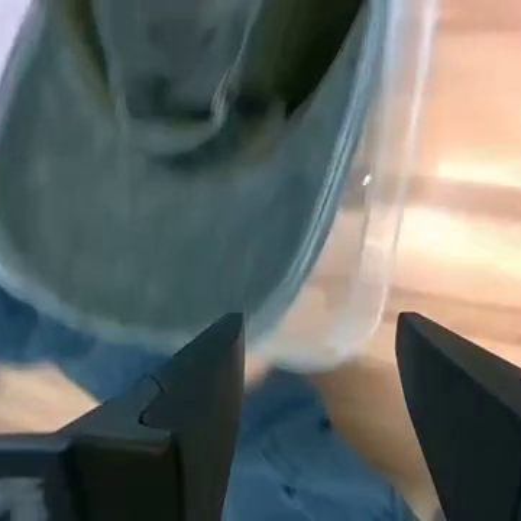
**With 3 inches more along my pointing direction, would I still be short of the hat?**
yes

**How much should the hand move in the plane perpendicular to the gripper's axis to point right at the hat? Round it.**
3 inches left, 2 inches up

